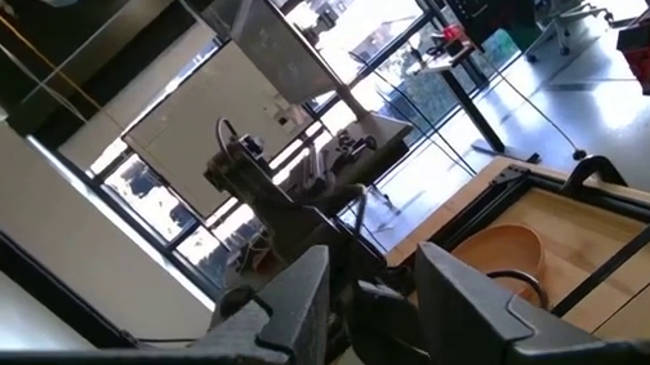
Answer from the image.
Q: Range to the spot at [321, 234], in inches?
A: 16.0 inches
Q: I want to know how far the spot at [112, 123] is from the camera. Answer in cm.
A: 349.5 centimetres
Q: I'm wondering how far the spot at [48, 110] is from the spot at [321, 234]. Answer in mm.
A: 3744 millimetres
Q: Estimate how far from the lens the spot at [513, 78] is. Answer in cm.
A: 358.0 centimetres
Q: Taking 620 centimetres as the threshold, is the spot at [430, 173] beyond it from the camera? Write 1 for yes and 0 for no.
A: 0
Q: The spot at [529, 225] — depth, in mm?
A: 672 millimetres
